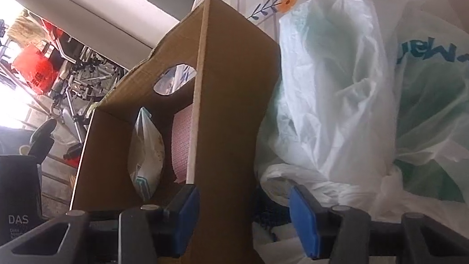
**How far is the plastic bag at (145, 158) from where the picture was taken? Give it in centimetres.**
45.2 centimetres

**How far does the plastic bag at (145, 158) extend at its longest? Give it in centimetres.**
10.2 centimetres

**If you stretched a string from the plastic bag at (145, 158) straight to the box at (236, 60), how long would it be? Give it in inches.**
8.4 inches

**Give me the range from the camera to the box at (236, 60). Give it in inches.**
12.6 inches

